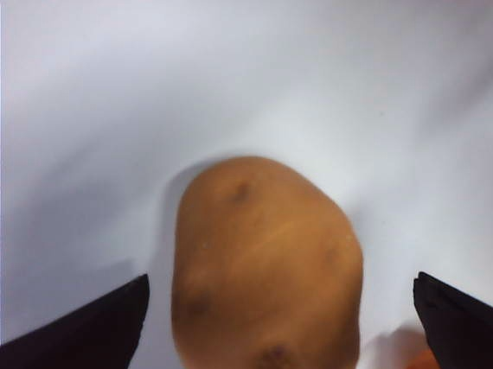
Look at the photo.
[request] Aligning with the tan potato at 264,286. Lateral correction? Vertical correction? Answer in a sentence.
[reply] Move 0.5 centimeters left and 1.0 centimeters up to align with the tan potato at 264,286.
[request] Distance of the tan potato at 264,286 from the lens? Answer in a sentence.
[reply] That's 11.4 centimeters.
